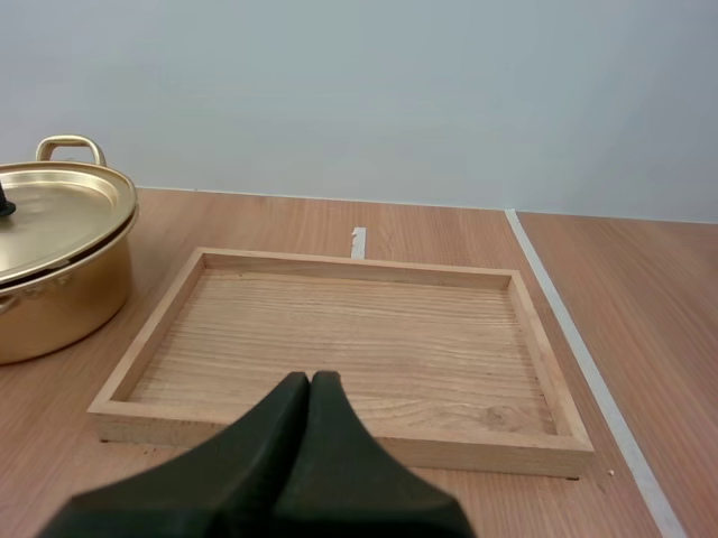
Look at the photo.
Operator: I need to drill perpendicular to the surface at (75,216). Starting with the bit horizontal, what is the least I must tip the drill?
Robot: 80 degrees.
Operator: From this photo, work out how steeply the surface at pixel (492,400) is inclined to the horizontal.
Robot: 0 degrees.
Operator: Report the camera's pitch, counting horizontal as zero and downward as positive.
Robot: 35 degrees.
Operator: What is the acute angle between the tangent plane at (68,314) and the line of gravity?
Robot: 13 degrees.
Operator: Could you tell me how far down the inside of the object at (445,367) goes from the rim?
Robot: 1.6 cm.
